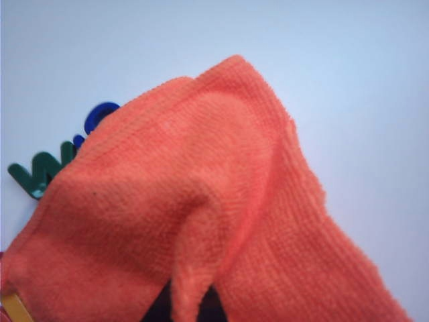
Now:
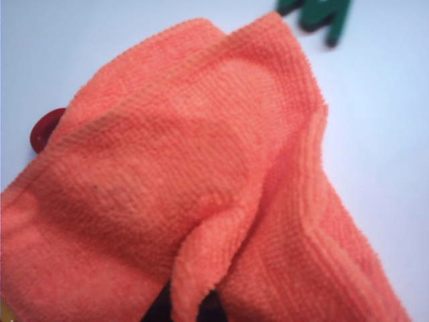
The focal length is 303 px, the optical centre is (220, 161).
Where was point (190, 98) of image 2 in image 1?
moved
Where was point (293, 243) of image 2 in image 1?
moved
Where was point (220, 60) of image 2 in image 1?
moved
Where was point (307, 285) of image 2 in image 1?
moved
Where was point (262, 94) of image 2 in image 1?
moved
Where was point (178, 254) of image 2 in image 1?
moved
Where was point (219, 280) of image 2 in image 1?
moved
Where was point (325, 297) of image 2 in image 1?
moved
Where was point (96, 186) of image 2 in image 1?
moved
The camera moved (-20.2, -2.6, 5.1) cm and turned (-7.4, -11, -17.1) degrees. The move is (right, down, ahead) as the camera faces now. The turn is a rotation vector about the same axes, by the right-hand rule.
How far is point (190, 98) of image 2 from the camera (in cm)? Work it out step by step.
Same point in image 1: it moved, so can't triangulate
Depth by eye ~ 10.7 cm
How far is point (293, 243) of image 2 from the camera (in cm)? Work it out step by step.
Same point in image 1: it moved, so can't triangulate
Depth by eye ~ 9.4 cm
